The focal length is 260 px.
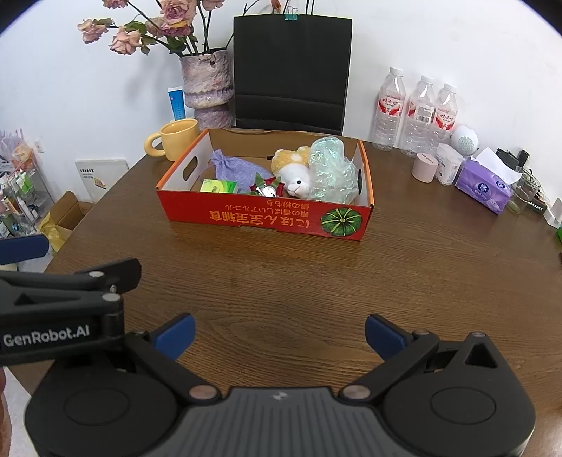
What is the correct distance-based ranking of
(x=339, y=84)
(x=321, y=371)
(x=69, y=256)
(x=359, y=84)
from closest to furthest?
1. (x=321, y=371)
2. (x=69, y=256)
3. (x=339, y=84)
4. (x=359, y=84)

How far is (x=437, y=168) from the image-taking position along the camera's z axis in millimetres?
515

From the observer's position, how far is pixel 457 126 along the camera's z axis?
19.88 inches

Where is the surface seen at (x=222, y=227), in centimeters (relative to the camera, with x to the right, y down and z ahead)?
(-9.4, -4.3, 41.4)

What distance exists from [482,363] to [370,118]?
68.7cm

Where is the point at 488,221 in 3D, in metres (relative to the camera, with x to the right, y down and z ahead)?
(0.460, -0.073, 0.443)

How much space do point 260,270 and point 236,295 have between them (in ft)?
0.16

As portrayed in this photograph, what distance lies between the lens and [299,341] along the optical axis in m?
0.29

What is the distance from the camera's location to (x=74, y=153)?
0.93 meters

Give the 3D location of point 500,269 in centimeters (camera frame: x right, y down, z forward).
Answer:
(40.6, 2.9, 35.6)

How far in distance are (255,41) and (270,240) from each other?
0.43 m

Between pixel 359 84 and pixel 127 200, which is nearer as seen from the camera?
pixel 127 200

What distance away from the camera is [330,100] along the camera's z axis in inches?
18.82

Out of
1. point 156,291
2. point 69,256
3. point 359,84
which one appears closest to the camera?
point 156,291

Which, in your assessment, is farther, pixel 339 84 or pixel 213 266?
pixel 339 84

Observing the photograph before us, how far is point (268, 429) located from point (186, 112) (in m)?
0.80

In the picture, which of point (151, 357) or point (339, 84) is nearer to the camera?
point (151, 357)

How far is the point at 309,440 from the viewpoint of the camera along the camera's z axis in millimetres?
41

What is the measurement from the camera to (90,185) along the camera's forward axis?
107.2 centimetres

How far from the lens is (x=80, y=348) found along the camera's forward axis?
6.5 cm

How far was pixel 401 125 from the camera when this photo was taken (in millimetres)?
565

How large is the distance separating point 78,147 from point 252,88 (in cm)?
100.8

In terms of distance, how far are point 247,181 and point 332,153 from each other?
17.5cm
